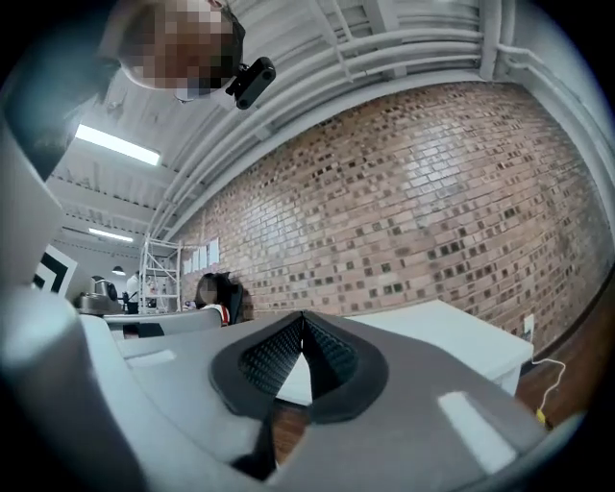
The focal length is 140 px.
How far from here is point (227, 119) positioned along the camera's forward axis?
979 mm

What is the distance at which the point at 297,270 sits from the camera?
92.6 cm

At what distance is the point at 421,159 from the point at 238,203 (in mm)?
1555

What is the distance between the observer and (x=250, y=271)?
1.119 m

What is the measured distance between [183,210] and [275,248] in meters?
2.720

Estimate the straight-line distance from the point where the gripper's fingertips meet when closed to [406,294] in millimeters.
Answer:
747

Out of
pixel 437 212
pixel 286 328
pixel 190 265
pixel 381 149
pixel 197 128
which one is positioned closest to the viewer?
pixel 286 328

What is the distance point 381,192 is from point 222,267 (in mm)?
1488

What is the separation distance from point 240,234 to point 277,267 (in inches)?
20.83

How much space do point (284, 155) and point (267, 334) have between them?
4.622ft

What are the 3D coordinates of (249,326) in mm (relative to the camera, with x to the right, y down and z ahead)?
(-36, 54, 79)

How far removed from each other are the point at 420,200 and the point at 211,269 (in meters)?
1.885

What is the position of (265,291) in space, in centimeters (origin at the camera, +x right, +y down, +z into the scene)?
(-30.5, 38.2, 101.0)

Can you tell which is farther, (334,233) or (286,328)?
(334,233)

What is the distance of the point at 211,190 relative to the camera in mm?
1760

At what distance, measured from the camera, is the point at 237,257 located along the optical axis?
1.222 metres

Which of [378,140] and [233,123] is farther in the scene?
[233,123]

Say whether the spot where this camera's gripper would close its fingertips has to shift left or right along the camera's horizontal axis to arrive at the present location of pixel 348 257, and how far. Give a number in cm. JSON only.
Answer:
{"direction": "right", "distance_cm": 23.8}

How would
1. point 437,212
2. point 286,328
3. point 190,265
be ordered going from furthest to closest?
point 190,265, point 437,212, point 286,328

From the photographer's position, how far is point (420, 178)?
668mm

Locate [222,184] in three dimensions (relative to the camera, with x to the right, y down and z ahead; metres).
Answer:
(-1.082, -0.714, 1.633)

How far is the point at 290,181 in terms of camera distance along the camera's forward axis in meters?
1.099

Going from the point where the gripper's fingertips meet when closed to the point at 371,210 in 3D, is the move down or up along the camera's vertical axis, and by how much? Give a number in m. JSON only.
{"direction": "up", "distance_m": 0.218}

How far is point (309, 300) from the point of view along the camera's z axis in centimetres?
84.7

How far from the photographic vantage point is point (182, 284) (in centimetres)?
176.5

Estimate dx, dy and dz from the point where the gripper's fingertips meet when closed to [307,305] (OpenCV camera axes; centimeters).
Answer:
(1.2, 34.9, 73.9)

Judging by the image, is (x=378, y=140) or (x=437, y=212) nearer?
(x=437, y=212)
